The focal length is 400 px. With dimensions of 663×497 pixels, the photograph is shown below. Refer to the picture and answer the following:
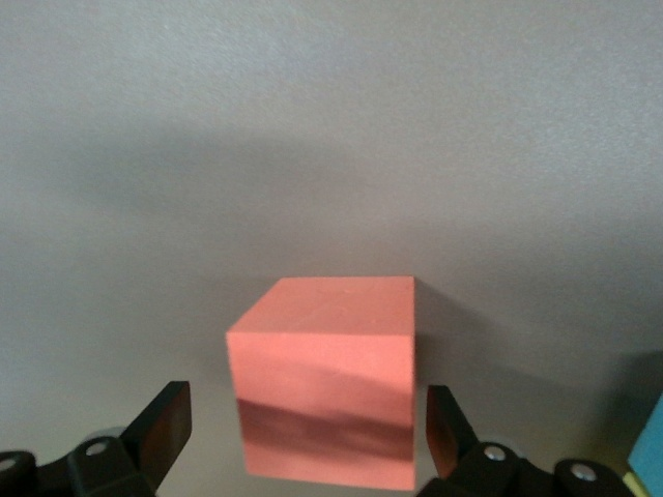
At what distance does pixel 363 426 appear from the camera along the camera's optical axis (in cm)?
13.1

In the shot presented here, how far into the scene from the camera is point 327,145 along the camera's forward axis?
170 mm

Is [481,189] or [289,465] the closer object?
[289,465]

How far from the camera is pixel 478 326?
0.178 meters

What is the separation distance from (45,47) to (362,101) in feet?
0.484

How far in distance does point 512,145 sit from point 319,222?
85mm

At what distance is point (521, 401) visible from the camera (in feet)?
0.603

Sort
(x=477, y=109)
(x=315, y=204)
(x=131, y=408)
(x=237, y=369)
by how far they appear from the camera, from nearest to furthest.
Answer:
(x=237, y=369)
(x=477, y=109)
(x=315, y=204)
(x=131, y=408)

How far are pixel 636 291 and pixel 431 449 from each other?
0.106 meters

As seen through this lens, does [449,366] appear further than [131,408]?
No

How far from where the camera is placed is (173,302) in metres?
0.204

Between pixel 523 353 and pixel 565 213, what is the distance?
6.4 cm

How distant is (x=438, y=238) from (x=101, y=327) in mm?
183

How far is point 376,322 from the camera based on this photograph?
5.24 inches

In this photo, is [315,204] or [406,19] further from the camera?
[315,204]

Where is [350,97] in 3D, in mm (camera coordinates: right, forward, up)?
(6, 163, 63)

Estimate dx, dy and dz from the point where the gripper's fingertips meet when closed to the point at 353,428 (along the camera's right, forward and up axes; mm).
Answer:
(17, -32, 4)

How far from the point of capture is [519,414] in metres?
0.186

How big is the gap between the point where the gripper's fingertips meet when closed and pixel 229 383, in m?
0.065

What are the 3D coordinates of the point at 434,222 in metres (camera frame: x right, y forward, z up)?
(0.042, 0.170, 0.013)

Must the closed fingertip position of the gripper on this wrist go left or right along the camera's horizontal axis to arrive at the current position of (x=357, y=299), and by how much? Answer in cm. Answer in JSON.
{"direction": "right", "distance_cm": 1.9}

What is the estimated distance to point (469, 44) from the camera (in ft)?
0.493

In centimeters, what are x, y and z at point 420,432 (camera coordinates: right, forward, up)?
(4.2, 19.7, -8.8)

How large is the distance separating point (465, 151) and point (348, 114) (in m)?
0.050

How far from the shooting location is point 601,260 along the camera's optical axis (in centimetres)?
16.2

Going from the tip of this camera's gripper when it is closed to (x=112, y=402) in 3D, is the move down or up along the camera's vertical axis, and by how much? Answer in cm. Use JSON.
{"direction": "down", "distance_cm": 2.4}

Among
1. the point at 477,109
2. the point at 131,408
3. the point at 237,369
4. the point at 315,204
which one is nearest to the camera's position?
the point at 237,369
